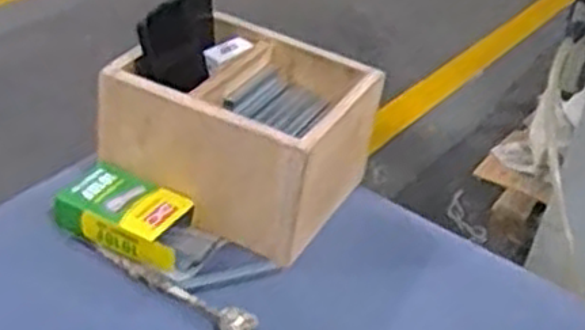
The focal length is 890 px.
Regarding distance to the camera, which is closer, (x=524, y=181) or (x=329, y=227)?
(x=329, y=227)

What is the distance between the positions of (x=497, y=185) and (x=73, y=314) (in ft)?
5.33

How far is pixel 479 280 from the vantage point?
85.3 centimetres

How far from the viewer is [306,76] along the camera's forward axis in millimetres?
935

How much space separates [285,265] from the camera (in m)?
0.83

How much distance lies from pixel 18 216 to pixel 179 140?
16.8 centimetres

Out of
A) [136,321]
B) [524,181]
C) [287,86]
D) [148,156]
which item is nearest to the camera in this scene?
[136,321]

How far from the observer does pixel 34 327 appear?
0.74 m

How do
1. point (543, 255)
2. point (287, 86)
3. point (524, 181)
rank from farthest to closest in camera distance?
point (524, 181), point (543, 255), point (287, 86)

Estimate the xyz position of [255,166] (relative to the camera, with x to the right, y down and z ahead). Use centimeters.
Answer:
(-3.3, 0.1, 79.4)

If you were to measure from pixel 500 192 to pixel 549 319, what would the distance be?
1.37 m

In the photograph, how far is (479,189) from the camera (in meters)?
2.29

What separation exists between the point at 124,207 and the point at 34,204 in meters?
0.09

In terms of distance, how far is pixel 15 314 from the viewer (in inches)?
29.60

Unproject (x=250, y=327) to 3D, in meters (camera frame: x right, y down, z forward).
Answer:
(-0.035, 0.137, 0.745)

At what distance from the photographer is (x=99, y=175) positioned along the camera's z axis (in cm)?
85.1

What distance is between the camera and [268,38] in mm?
946

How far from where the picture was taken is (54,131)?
7.651 feet

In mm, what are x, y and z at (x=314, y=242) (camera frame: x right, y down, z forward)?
(21, 75, 864)

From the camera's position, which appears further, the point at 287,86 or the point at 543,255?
the point at 543,255

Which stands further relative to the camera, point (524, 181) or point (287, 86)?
point (524, 181)

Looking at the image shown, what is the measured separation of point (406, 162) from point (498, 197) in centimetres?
31.9

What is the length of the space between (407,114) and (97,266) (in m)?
1.95
